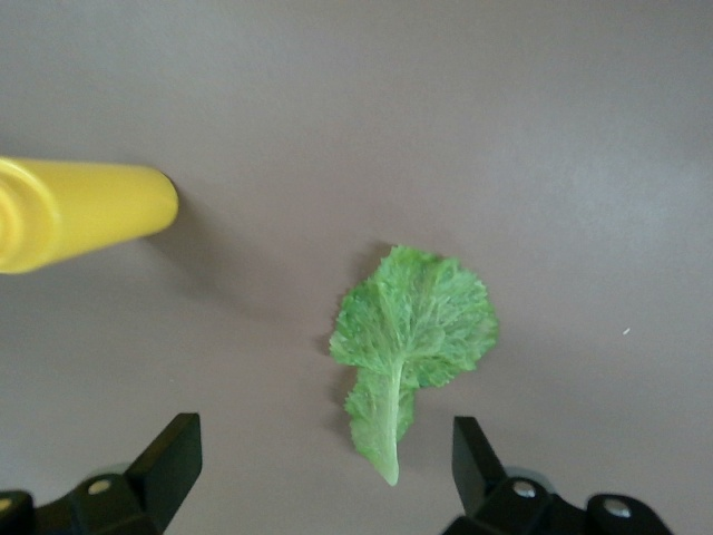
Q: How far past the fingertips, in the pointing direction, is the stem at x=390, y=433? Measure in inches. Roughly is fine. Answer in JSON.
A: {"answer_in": 5}
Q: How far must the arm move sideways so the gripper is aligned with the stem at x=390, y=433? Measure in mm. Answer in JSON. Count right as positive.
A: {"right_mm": 34}
